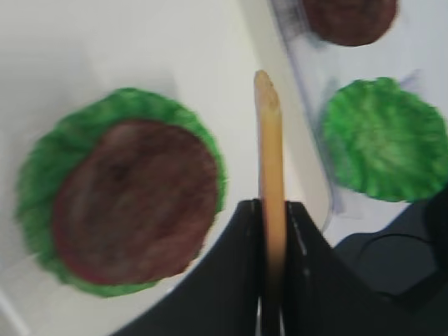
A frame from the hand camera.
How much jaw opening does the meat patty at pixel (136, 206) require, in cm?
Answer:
8.3 centimetres.
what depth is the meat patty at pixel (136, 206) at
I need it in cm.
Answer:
22.4 centimetres.
